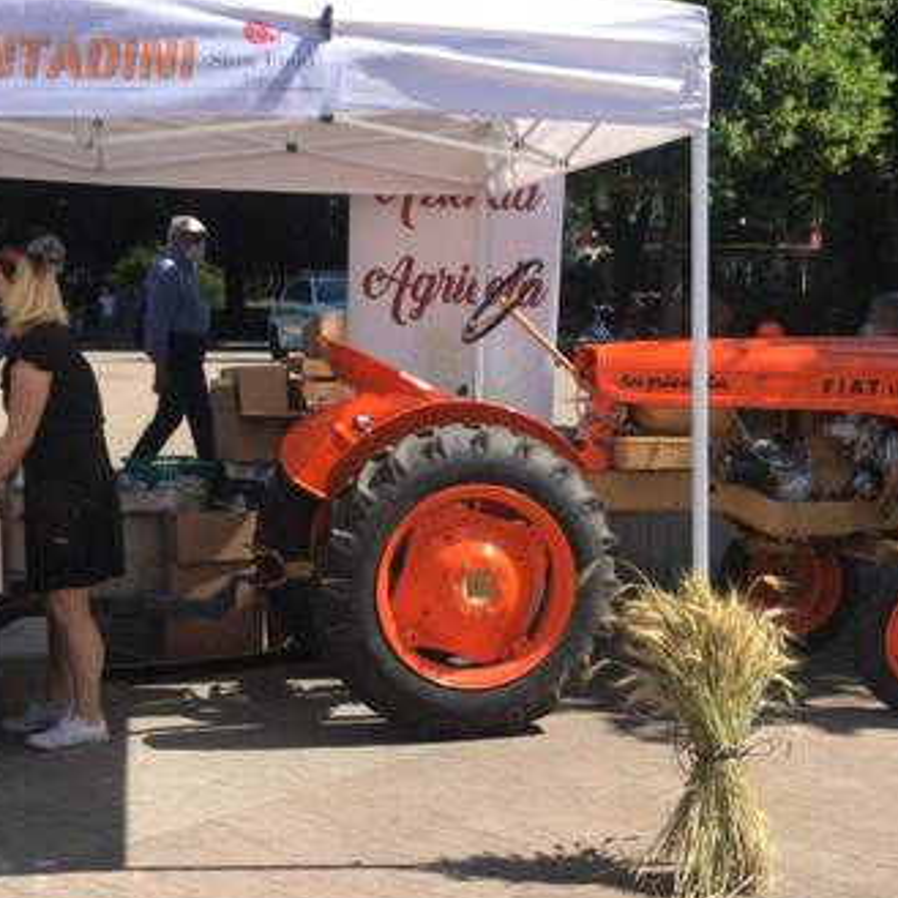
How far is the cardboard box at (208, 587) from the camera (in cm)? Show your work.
Edge pixels: (170, 595), (259, 592)
Physical size ≈ 36.7 cm
Apparent size = √((259 - 170)² + (595 - 592)²) = 89 px
Focal length ≈ 1870 px
Distance from the camera = focal length · physical size / apparent size = 1870 · 36.7 / 89 = 771.1 cm
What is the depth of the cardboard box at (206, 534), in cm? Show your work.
Edge pixels: (168, 537), (254, 537)
Physical size ≈ 35.2 cm
Apparent size = 254 - 168 = 86 px
Distance from the camera = focal length · physical size / apparent size = 1870 · 35.2 / 86 = 765.4 cm
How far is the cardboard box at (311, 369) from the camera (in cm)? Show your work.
Edge pixels: (287, 364), (336, 375)
Physical size ≈ 23.0 cm
Apparent size = √((336 - 287)² + (375 - 364)²) = 50 px
Distance from the camera = focal length · physical size / apparent size = 1870 · 23.0 / 50 = 860.2 cm
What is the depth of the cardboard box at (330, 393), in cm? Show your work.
Edge pixels: (304, 402), (352, 389)
Physical size ≈ 22.3 cm
Apparent size = √((352 - 304)² + (402 - 389)²) = 50 px
Distance from the camera = focal length · physical size / apparent size = 1870 · 22.3 / 50 = 834.0 cm
